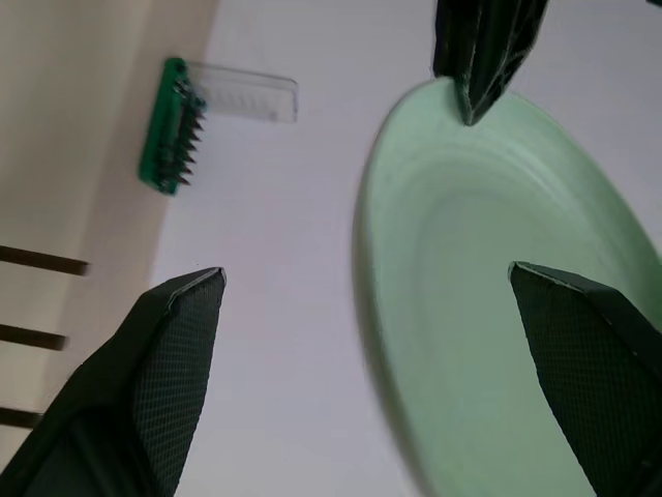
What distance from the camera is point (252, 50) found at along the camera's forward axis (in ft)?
2.012

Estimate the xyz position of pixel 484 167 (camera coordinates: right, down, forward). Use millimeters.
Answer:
(77, -40, 199)

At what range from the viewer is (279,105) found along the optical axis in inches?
22.51

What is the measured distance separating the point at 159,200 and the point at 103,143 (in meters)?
0.182

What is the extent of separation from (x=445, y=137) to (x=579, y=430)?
0.128 metres

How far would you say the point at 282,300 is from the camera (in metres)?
0.584

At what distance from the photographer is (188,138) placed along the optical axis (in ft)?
1.722

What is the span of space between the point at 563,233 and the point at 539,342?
160mm

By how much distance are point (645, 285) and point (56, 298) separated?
0.435 metres

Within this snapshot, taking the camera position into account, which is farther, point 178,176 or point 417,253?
point 178,176

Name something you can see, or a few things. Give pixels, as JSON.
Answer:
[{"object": "green plate", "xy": [486, 291]}]

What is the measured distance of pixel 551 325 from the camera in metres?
0.085

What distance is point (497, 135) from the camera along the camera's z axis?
0.196 metres

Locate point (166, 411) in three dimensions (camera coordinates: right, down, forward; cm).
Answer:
(-2.7, 2.7, 6.7)

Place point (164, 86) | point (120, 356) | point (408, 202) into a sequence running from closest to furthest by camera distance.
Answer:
point (120, 356) < point (408, 202) < point (164, 86)

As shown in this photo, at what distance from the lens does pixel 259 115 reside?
0.605 metres

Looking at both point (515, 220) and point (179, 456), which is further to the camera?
point (515, 220)

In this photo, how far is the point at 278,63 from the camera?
2.022ft
